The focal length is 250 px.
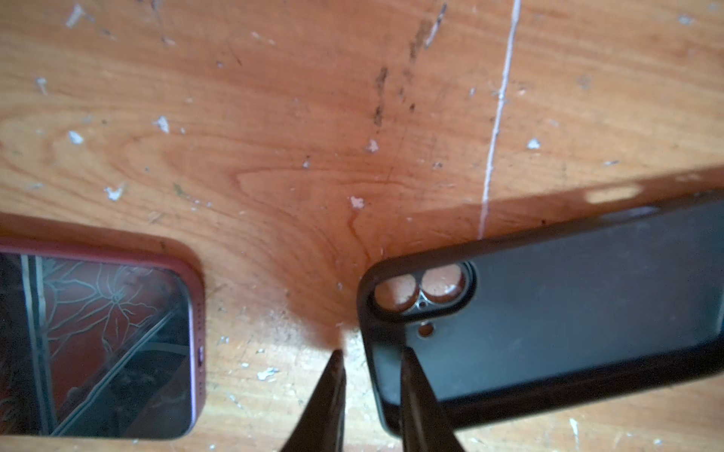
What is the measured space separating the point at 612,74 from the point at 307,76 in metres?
0.10

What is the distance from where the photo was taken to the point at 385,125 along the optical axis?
0.270 feet

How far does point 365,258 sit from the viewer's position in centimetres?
9.3

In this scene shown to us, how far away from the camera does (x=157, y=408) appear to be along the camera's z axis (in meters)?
0.10

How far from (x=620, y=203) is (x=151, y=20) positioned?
0.537 ft

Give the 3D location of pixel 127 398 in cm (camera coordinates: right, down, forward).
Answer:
(-8.8, 6.2, 9.3)

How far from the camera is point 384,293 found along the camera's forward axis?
0.10 meters

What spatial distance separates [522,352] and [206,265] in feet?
0.42

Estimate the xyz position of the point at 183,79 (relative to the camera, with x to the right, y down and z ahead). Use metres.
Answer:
(-0.056, -0.039, 0.076)

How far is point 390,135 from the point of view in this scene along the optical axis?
0.08m

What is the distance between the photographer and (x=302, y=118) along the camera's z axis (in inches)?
3.17

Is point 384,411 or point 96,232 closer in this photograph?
point 96,232

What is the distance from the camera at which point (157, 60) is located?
7.5cm

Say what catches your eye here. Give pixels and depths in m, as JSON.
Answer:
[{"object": "case", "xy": [568, 313], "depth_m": 0.101}]

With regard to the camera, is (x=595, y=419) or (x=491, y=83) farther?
(x=595, y=419)

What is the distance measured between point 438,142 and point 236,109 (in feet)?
0.21

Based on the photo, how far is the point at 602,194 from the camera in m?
0.09
